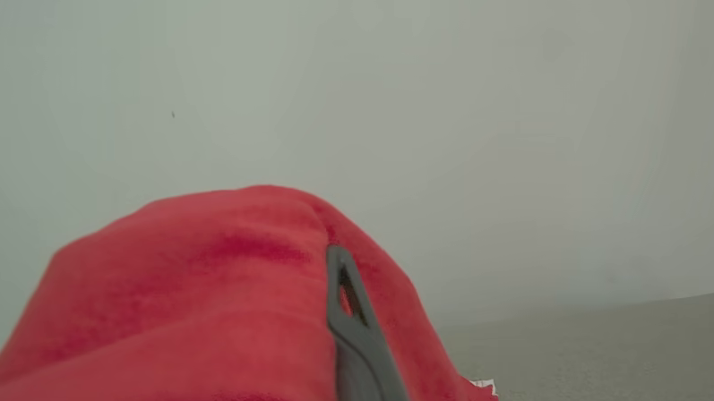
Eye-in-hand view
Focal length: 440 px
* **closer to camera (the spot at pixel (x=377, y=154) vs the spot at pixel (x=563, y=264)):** spot at pixel (x=377, y=154)
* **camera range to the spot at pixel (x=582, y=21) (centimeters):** 74.3
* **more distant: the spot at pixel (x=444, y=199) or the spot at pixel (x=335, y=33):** spot at pixel (x=444, y=199)
